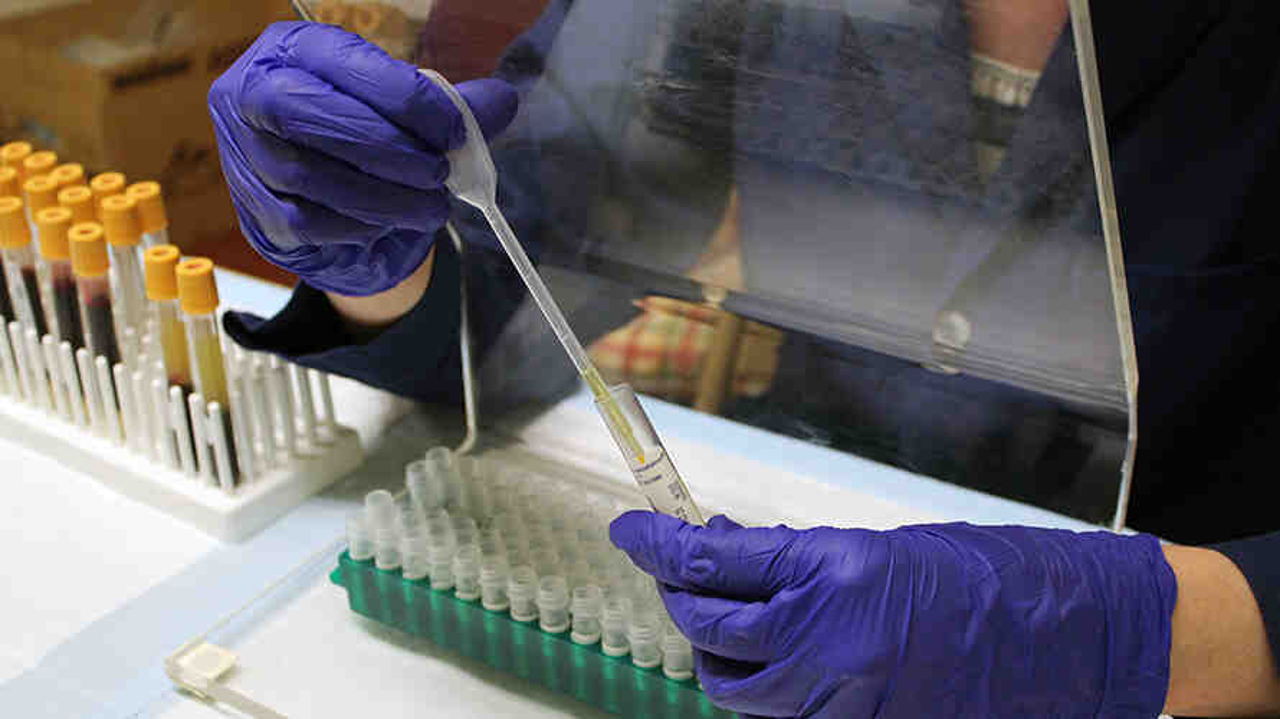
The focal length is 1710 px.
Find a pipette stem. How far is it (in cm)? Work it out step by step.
Location: (564, 330)
Opposite edges: (489, 206), (642, 462)
Apparent size = sqrt((642 - 489)^2 + (462 - 206)^2) = 298 px
Actual size ≈ 9.6 cm
Depth = focal length * actual size / apparent size = 1710 * 9.6 / 298 = 55.1 cm
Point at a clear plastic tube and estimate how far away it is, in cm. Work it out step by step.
Location: (653, 460)
Opposite edges: (613, 387), (689, 522)
Apparent size = sqrt((689 - 613)^2 + (522 - 387)^2) = 155 px
Actual size ≈ 4.8 cm
Depth = focal length * actual size / apparent size = 1710 * 4.8 / 155 = 53.0 cm
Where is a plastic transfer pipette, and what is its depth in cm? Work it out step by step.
Location: (485, 200)
Opposite edges: (422, 71), (640, 462)
Apparent size = sqrt((640 - 422)^2 + (462 - 71)^2) = 448 px
Actual size ≈ 14.5 cm
Depth = focal length * actual size / apparent size = 1710 * 14.5 / 448 = 55.3 cm
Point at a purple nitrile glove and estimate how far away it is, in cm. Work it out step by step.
Location: (341, 153)
Opposite edges: (238, 61), (433, 239)
Apparent size = sqrt((433 - 238)^2 + (239 - 61)^2) = 264 px
Actual size ≈ 8.7 cm
Depth = focal length * actual size / apparent size = 1710 * 8.7 / 264 = 56.4 cm
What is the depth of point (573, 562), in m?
0.58
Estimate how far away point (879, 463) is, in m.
0.66
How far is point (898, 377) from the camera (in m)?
0.62
